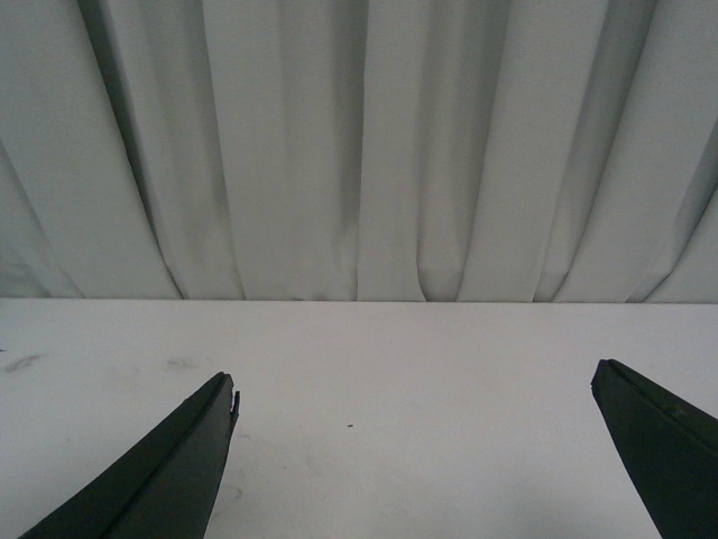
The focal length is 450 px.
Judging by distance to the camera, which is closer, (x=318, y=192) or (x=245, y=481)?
(x=245, y=481)

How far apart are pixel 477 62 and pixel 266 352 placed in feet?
1.21

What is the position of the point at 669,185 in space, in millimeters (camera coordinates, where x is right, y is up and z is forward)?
(318, 92, 455)

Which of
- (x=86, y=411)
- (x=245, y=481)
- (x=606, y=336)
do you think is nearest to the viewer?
(x=245, y=481)

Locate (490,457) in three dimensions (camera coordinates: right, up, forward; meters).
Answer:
(0.113, -0.157, 0.382)

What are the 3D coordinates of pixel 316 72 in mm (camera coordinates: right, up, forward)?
(-39, 187, 411)

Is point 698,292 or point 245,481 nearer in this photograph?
point 245,481

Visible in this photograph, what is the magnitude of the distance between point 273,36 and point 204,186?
0.18 meters

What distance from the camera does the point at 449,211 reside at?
49.6 centimetres

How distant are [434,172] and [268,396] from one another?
0.29 m

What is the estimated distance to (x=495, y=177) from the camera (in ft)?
1.49

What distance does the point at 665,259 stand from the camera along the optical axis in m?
0.53

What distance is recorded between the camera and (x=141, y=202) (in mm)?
508

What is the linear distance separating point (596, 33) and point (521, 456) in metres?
0.36

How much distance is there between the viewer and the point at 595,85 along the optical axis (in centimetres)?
41.9

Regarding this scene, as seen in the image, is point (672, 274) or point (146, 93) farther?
point (672, 274)

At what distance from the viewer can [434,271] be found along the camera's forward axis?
546 millimetres

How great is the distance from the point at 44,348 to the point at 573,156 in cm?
62.4

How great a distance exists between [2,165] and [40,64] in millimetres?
137

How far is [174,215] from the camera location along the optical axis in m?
0.50

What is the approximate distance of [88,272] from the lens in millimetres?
563

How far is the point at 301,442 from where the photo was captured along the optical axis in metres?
0.40

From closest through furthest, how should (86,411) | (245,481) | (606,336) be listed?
(245,481) → (86,411) → (606,336)
